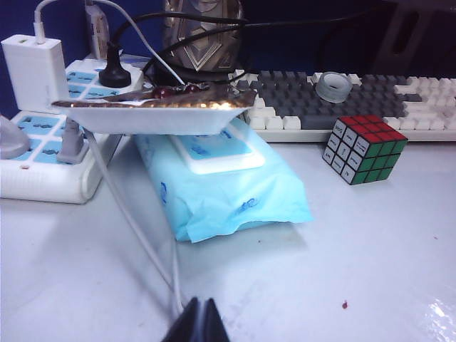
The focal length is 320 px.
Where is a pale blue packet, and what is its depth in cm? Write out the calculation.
Pixel: (221, 179)
Endpoints: (156, 191), (289, 166)
Apparent size = √((289 - 156)² + (191 - 166)²) = 135 px
True size ≈ 11.7 cm
Distance from the camera = focal length · true size / apparent size = 320 · 11.7 / 135 = 27.7 cm
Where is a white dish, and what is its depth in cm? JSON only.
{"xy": [153, 110], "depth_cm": 20.5}
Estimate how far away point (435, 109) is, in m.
0.455
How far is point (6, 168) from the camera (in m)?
0.267
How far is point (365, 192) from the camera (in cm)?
35.0
